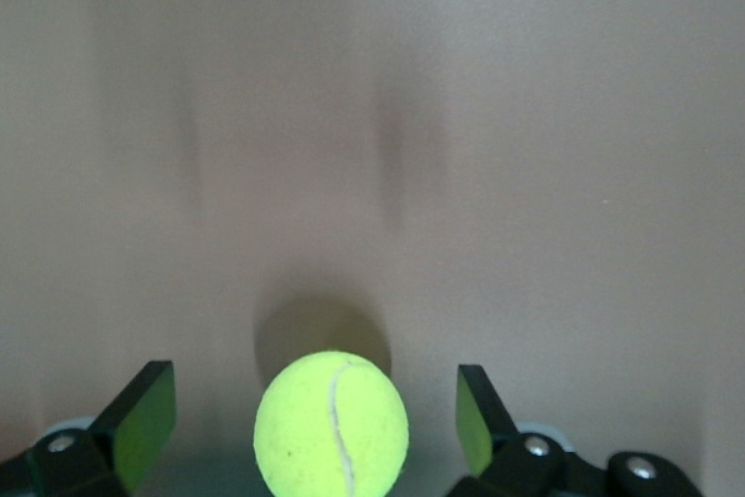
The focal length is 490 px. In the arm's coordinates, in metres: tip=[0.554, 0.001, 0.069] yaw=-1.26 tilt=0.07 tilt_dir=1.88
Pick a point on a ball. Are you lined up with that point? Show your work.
Ball: pixel (330, 426)
Going straight down, the gripper lands at: (338, 305)
Offset right in the image ≈ 0.002 m
Offset up in the image ≈ -0.026 m
Image right, in the arm's axes = (cos(yaw), sin(yaw)) = (cos(-1.26), sin(-1.26)) = (0.306, -0.952)
Image up, in the arm's axes = (-sin(yaw), cos(yaw)) = (0.952, 0.306)
Move = offset right × image right + offset up × image up = 0.002 × (0.306, -0.952) + (-0.026) × (0.952, 0.306) = (-0.024, -0.010) m
New position = tip + move = (0.554, 0.001) + (-0.024, -0.010) = (0.530, -0.009) m
Distance to move = √((-0.024)² + (-0.010)²) = 0.026 m
Lined up (within 0.02 m)? 0.026 ≥ 0.02, so no
